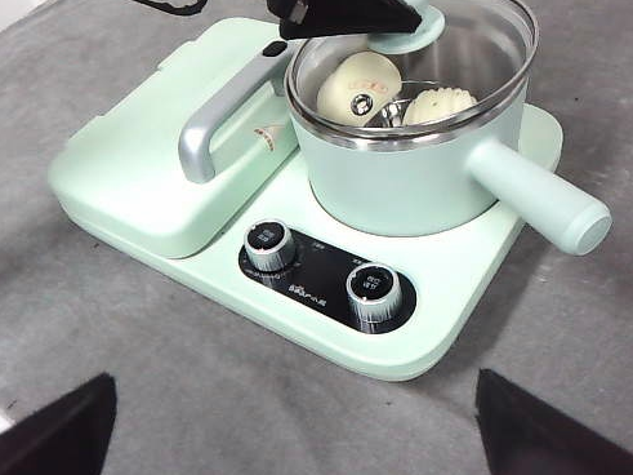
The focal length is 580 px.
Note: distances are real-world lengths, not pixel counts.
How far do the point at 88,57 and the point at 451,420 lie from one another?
657 millimetres

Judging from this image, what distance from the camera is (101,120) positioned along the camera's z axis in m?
0.503

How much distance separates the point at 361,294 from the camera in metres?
0.355

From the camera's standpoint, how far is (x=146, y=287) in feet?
1.598

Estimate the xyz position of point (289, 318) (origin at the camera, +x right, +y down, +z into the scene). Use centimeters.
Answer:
(-1.8, 5.3, 37.6)

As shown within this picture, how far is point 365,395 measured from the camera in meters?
0.389

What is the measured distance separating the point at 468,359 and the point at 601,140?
24.0 centimetres

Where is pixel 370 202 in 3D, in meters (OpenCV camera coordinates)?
(0.035, -0.023, 0.382)

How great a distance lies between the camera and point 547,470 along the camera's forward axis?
0.093 m

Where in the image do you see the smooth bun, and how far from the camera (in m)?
[359,87], 0.415 m

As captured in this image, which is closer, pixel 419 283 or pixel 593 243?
pixel 593 243

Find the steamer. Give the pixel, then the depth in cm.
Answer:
(413, 174), 35.5 cm

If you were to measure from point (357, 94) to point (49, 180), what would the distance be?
0.854 ft

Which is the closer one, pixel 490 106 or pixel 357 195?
pixel 490 106

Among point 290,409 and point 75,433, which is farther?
point 290,409

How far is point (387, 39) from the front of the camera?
1.152ft

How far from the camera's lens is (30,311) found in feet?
1.613

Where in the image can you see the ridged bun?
(441, 106)

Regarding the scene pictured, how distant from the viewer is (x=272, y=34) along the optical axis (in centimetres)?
53.6

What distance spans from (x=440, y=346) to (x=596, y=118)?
295 millimetres
